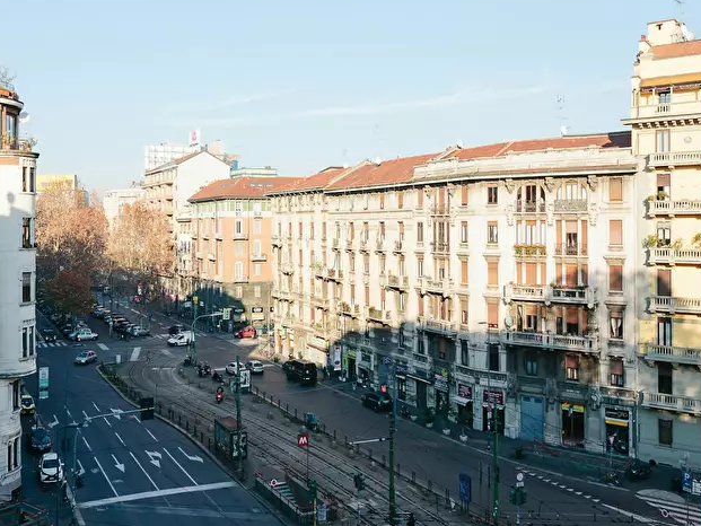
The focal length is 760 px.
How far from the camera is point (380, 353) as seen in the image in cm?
7418

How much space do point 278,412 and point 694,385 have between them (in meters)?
33.2

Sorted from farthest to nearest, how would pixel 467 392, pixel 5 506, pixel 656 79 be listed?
pixel 467 392, pixel 656 79, pixel 5 506

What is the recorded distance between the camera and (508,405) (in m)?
60.2

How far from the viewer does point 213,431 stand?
59403mm

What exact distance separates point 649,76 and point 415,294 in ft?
87.8

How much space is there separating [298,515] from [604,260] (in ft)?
92.1

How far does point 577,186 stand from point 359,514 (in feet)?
91.9

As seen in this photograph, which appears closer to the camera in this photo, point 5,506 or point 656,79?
point 5,506

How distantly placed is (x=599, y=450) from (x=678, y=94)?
25267mm

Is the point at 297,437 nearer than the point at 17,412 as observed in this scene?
No

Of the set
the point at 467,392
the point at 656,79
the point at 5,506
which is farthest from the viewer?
the point at 467,392

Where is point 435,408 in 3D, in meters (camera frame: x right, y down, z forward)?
(7.29, 12.58, 67.23)

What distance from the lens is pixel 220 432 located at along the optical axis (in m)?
54.9

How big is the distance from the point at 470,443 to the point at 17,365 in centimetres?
3364

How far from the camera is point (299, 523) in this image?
42896mm

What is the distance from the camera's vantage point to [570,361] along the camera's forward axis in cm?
5714

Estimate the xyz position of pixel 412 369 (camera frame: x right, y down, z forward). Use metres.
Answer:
(5.55, 9.63, 69.70)

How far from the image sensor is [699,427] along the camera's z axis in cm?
5237

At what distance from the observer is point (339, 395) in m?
74.6

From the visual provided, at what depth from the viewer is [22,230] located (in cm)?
4362

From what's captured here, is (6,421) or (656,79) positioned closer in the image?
(6,421)

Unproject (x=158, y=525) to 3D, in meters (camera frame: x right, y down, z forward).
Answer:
(-10.66, 14.56, 42.02)
